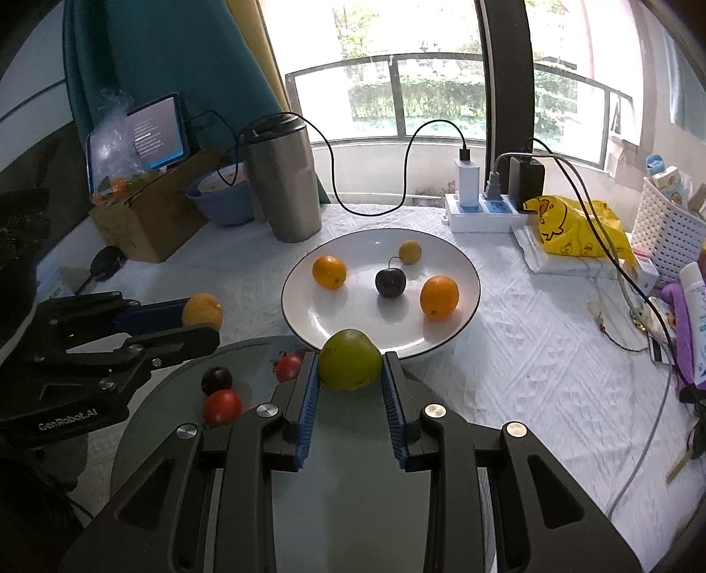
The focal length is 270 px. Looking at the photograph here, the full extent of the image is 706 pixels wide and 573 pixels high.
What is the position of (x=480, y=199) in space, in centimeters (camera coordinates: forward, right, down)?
(33.7, 18.5, -12.5)

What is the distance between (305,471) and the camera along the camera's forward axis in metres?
0.150

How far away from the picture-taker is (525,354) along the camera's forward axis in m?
0.185

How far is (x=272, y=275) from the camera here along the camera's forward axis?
1.058ft

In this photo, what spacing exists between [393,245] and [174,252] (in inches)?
15.21

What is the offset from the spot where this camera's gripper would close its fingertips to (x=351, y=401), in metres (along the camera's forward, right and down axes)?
(0.058, 0.001, 0.046)

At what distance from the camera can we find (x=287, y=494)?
137 mm

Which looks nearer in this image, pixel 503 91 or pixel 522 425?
pixel 522 425

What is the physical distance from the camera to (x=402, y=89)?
140.6 cm

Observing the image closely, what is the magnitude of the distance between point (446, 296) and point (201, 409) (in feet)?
0.748

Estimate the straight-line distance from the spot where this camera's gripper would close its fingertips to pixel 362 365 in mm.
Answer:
21

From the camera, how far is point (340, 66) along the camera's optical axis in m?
1.386

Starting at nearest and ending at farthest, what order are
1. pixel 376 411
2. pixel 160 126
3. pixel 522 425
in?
pixel 522 425 → pixel 376 411 → pixel 160 126

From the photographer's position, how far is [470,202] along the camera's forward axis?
0.322 m

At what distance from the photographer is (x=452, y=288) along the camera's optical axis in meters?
0.209

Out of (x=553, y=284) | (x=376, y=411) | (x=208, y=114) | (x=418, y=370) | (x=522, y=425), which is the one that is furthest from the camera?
(x=208, y=114)

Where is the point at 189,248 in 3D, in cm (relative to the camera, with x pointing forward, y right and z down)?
(41.6, -27.9, -7.0)

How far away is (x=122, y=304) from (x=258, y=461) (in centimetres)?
14.5

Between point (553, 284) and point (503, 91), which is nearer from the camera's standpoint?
point (553, 284)

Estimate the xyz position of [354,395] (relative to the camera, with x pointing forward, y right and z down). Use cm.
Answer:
(19.0, 0.4, 7.9)

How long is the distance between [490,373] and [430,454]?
14.6 centimetres

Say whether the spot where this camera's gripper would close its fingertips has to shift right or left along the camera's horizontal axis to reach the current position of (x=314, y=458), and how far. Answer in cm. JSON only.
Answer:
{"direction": "left", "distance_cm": 2.4}

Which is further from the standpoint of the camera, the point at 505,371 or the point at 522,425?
the point at 505,371

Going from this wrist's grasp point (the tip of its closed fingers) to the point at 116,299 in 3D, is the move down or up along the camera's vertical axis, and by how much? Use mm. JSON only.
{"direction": "up", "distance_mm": 29}

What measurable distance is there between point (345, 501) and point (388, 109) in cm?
195.9

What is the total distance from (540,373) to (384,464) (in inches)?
5.43

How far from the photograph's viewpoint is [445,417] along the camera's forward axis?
73 millimetres
